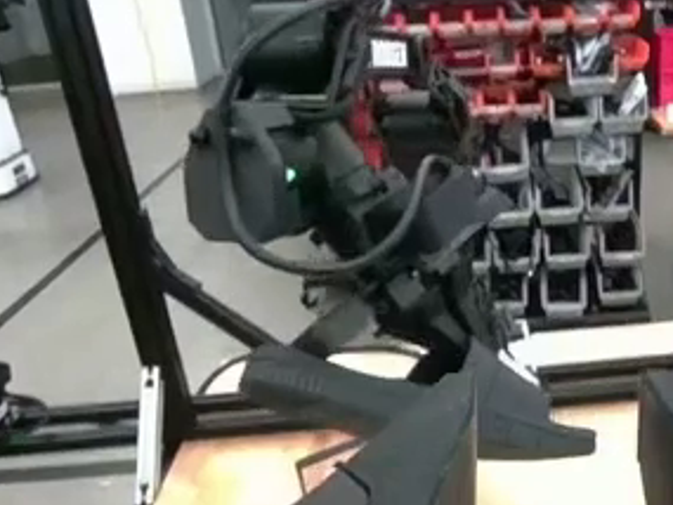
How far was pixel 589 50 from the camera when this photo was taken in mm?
2207

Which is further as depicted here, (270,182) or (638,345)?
(638,345)

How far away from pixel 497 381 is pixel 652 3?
7.194 ft

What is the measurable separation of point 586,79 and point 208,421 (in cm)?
170.8

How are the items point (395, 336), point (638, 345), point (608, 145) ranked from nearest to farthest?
point (395, 336), point (638, 345), point (608, 145)

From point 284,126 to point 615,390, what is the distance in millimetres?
613

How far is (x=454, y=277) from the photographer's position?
19.12 inches

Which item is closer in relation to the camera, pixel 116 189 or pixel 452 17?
pixel 116 189

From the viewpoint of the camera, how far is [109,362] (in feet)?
9.767

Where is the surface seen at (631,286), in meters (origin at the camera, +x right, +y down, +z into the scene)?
(1.025, 0.118, 2.508)

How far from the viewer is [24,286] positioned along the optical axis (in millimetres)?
3774

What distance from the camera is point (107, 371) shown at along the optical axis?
2924mm

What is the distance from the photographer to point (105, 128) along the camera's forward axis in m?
0.819

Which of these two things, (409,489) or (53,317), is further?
(53,317)

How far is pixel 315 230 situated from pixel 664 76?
2.266 m

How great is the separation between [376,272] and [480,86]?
2.024 metres

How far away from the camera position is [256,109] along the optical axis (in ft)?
1.433

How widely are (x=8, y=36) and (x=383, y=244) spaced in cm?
574.6

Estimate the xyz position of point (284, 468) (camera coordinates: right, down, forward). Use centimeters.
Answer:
(-5.5, 24.7, 88.6)

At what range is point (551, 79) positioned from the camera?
2.306m

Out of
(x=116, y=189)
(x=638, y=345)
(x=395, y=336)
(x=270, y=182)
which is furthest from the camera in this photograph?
(x=638, y=345)

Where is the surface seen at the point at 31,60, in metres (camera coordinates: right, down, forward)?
(-2.022, -1.306, 5.663)

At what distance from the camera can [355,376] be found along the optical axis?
1.509 ft
